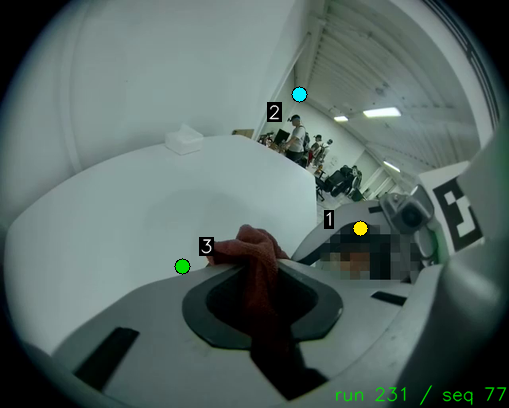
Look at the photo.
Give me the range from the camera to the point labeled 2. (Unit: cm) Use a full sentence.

From where the picture was taken, the point labeled 2 is about 333 cm away.

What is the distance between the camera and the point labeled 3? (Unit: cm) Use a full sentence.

In camera coordinates, the point labeled 3 has a depth of 15 cm.

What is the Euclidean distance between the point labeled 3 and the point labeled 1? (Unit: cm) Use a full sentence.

The estimated distance from the point labeled 1 to the point labeled 3 is 23 cm.

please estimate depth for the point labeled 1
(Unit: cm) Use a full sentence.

Seen from the camera, the point labeled 1 lies at a depth of 9 cm.

